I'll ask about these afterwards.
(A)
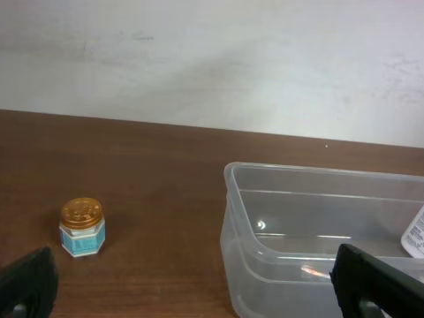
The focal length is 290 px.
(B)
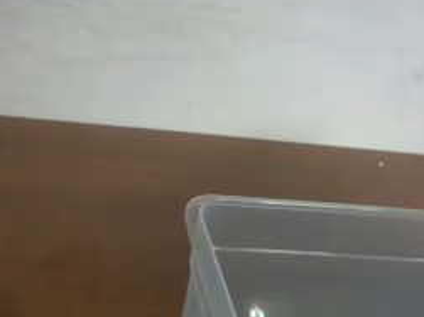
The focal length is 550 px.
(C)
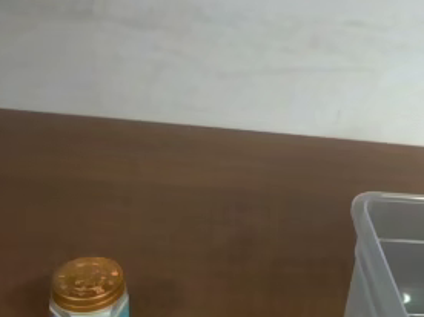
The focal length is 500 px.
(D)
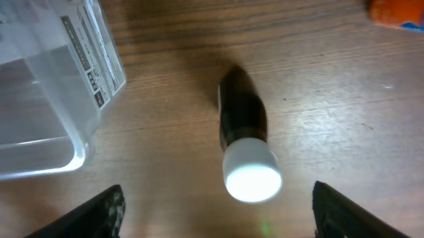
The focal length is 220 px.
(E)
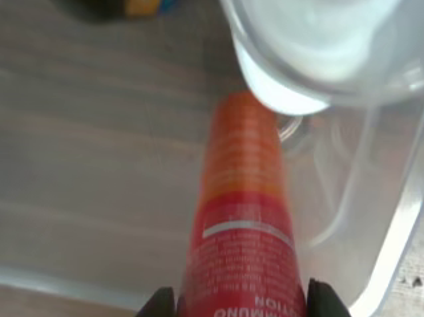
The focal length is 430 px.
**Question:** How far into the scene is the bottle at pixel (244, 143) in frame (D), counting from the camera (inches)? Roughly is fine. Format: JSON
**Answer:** {"result_in": 5}

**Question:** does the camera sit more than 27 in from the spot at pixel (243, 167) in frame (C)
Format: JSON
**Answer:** {"result": false}

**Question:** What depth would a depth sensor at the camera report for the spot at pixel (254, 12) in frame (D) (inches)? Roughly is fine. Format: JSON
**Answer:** {"result_in": 7}

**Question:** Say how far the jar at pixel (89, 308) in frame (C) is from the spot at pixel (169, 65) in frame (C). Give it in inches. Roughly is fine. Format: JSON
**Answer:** {"result_in": 15}

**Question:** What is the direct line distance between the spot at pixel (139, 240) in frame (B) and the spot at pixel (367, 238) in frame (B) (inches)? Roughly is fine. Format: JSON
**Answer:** {"result_in": 7}

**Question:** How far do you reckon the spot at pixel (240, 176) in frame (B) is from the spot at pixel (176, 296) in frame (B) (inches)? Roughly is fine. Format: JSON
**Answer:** {"result_in": 9}

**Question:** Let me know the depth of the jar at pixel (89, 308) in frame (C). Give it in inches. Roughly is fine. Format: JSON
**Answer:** {"result_in": 11}

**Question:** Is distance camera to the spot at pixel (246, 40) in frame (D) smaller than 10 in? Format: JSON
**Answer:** {"result": true}

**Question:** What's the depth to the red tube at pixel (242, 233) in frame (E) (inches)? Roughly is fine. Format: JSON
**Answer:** {"result_in": 4}

